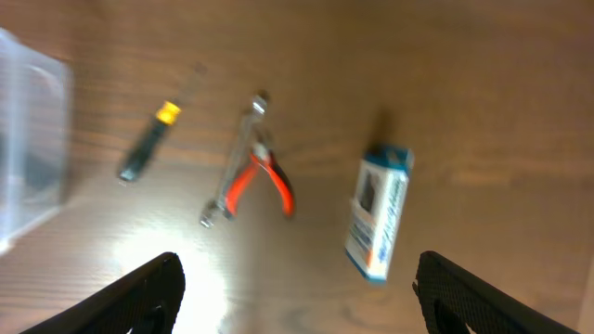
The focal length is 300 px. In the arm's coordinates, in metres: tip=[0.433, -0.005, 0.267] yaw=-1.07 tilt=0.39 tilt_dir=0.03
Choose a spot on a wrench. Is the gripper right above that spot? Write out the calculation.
Wrench: at (213, 209)
Going straight down, the gripper lands at: (253, 175)
Error right in the image ~ -0.048 m
Error up in the image ~ -0.040 m
Image right, in the arm's axes = (cos(yaw), sin(yaw)) = (cos(-1.07), sin(-1.07)) = (0.480, -0.877)
Image up, in the arm's axes = (-sin(yaw), cos(yaw)) = (0.877, 0.480)
Move = error right * image right + error up * image up = -0.048 * (0.480, -0.877) + (-0.040) * (0.877, 0.480) = (-0.058, 0.023) m
Target = tip + move = (0.433, -0.005) + (-0.058, 0.023) = (0.375, 0.018) m
Length of the move = sqrt((-0.058)**2 + 0.023**2) = 0.062 m
Lined up (within 0.02 m)? 0.062 >= 0.02, so no
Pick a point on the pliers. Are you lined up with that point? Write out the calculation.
Pliers: at (263, 159)
Going straight down, the gripper lands at: (253, 175)
Error right in the image ~ 0.010 m
Error up in the image ~ 0.021 m
Image right, in the arm's axes = (cos(yaw), sin(yaw)) = (cos(-1.07), sin(-1.07)) = (0.480, -0.877)
Image up, in the arm's axes = (-sin(yaw), cos(yaw)) = (0.877, 0.480)
Move = error right * image right + error up * image up = 0.010 * (0.480, -0.877) + 0.021 * (0.877, 0.480) = (0.023, 0.001) m
Target = tip + move = (0.433, -0.005) + (0.023, 0.001) = (0.456, -0.004) m
Length of the move = sqrt(0.023**2 + 0.001**2) = 0.023 m
Lined up (within 0.02 m)? 0.023 >= 0.02, so no
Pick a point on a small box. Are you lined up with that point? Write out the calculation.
Small box: at (386, 162)
Going straight down, the gripper lands at: (253, 175)
Error right in the image ~ 0.138 m
Error up in the image ~ 0.019 m
Image right, in the arm's axes = (cos(yaw), sin(yaw)) = (cos(-1.07), sin(-1.07)) = (0.480, -0.877)
Image up, in the arm's axes = (-sin(yaw), cos(yaw)) = (0.877, 0.480)
Move = error right * image right + error up * image up = 0.138 * (0.480, -0.877) + 0.019 * (0.877, 0.480) = (0.083, -0.112) m
Target = tip + move = (0.433, -0.005) + (0.083, -0.112) = (0.516, -0.117) m
Length of the move = sqrt(0.083**2 + (-0.112)**2) = 0.139 m
Lined up (within 0.02 m)? 0.139 >= 0.02, so no
